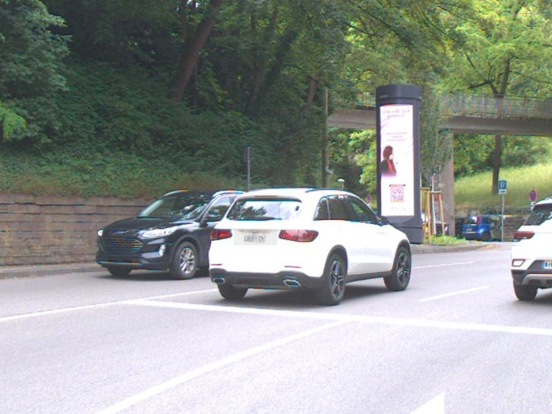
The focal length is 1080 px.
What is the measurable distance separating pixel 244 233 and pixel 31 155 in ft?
40.7

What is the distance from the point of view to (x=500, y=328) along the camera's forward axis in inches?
513

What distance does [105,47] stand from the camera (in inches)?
1251

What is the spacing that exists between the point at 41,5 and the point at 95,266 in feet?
24.7

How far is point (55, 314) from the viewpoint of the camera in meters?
13.7

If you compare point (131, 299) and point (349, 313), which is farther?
point (131, 299)

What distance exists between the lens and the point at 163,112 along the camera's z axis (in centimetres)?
3030

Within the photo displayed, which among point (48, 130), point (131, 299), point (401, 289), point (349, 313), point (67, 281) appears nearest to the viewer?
point (349, 313)

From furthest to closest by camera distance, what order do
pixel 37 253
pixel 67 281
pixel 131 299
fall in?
pixel 37 253 → pixel 67 281 → pixel 131 299

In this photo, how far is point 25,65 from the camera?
2553 cm

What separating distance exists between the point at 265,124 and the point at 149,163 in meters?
6.91

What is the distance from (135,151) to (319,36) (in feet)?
21.4

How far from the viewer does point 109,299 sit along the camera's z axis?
15862 millimetres

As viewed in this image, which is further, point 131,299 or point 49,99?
point 49,99

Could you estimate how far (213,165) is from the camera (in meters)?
31.0

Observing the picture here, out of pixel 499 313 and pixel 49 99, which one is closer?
pixel 499 313

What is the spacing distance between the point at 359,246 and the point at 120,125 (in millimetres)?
13320

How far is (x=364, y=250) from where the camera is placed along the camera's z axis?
16627mm

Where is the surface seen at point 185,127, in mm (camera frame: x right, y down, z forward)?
(-2602, -2156, 30729)

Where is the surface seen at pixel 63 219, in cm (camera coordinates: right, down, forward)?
(-504, 28, 2565)

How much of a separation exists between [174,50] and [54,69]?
11192 mm

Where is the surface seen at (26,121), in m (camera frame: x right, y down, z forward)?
(-5.69, -1.88, 24.61)

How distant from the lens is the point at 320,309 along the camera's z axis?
597 inches
